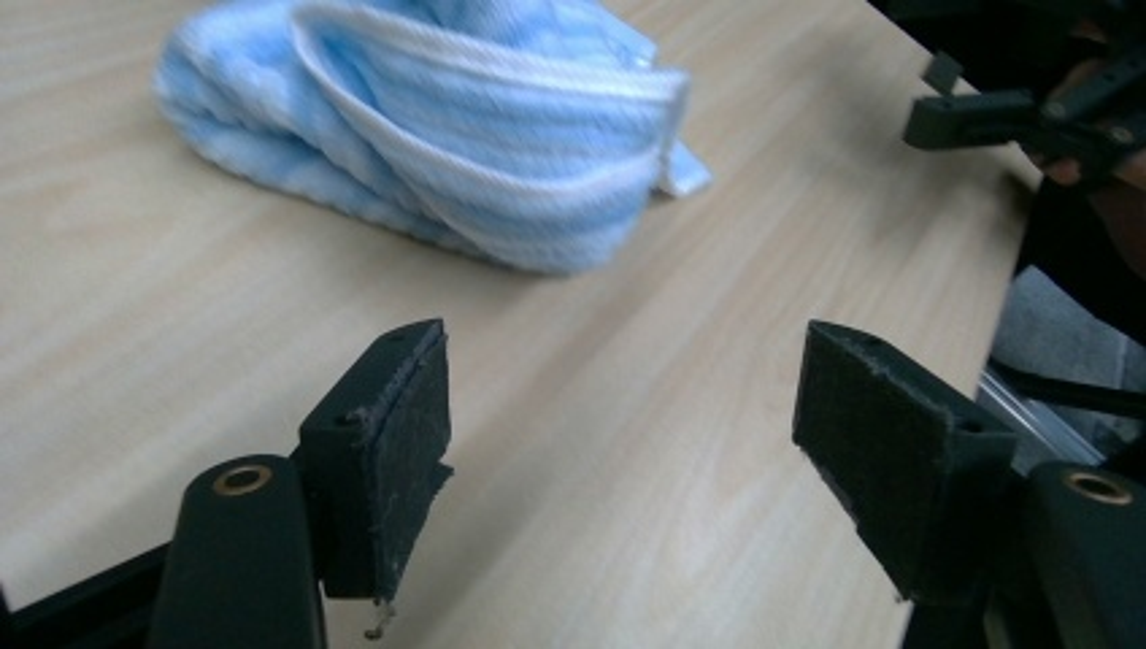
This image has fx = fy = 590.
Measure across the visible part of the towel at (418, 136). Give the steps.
Real size ≈ 13.7 cm
Opposite edges: (182, 136), (677, 136)
Apparent size = 677 - 182 = 495 px
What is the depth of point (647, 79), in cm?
14.3
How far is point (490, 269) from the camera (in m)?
0.188
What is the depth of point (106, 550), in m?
0.122
